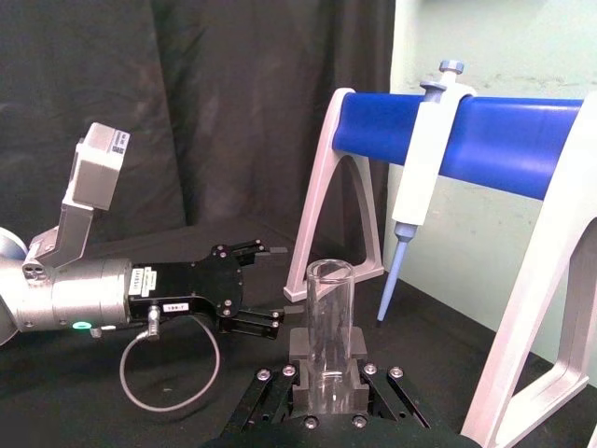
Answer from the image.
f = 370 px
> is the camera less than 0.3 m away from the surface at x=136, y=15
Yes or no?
No.
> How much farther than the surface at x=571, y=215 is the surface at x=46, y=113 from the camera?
0.351 m.
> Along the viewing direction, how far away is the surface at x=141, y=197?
0.696 m.
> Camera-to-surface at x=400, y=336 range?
0.449 m.
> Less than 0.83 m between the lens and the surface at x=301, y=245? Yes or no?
Yes.
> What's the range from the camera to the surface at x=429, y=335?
0.448 m.
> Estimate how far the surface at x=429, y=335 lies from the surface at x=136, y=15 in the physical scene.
0.652 m.
